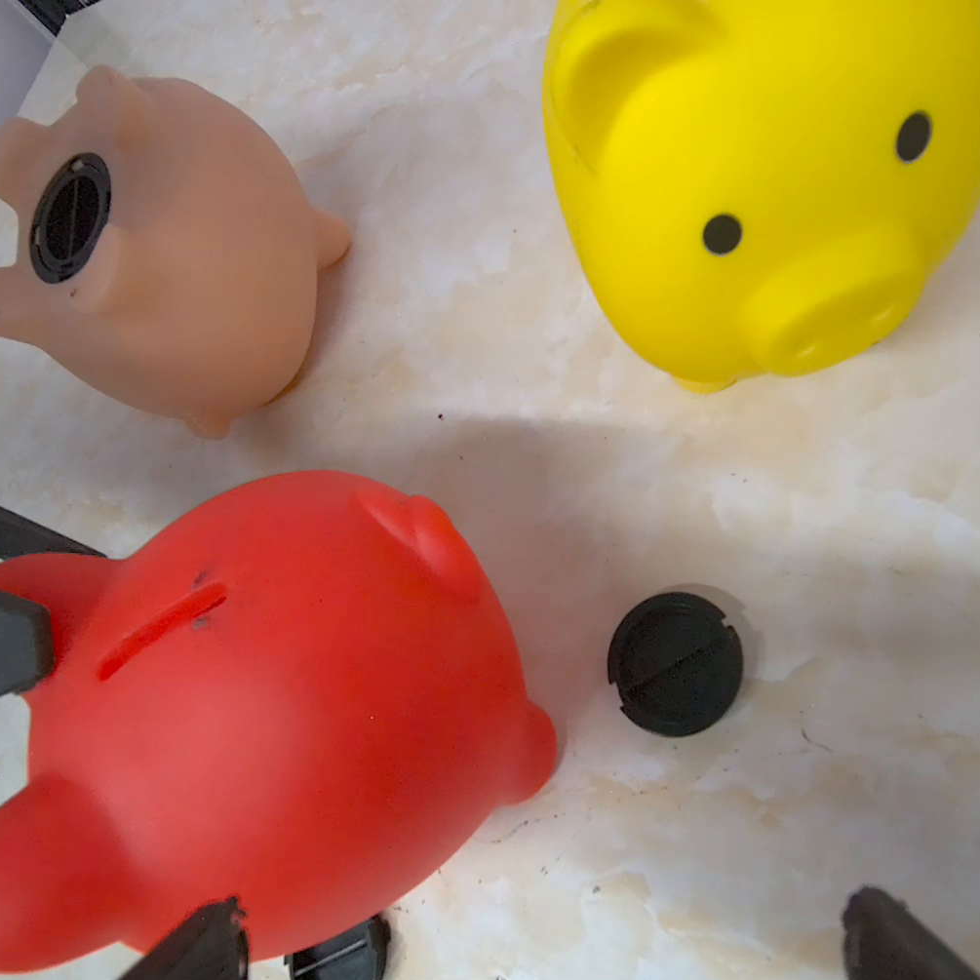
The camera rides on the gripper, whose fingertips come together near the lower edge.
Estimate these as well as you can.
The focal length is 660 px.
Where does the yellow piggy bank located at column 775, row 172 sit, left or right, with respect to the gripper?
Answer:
Compared with the jaws, the yellow piggy bank located at column 775, row 172 is off to the right.
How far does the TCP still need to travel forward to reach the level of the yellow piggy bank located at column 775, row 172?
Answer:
The yellow piggy bank located at column 775, row 172 lies ahead of the gripper tips, along the gripper axis, by 8.4 centimeters.
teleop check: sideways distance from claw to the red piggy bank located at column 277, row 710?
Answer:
Lining my fingers up with the red piggy bank located at column 277, row 710 takes a sideways move of 5.0 centimeters to the left.
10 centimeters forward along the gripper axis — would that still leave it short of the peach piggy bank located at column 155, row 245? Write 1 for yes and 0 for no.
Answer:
1
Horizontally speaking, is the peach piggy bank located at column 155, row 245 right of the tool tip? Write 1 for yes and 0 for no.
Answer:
0
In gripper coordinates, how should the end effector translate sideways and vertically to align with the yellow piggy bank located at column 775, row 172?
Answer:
To center the yellow piggy bank located at column 775, row 172 on the tool axis, the gripper moves 4.5 centimeters to the right and 9.4 centimeters up.
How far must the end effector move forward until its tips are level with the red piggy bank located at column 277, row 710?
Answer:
The approach depth from the fingertips to the red piggy bank located at column 277, row 710 is about 3.5 centimeters.
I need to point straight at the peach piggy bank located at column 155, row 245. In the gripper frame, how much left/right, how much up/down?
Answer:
To center the peach piggy bank located at column 155, row 245 on the tool axis, the gripper moves 12.9 centimeters to the left and 7.9 centimeters up.
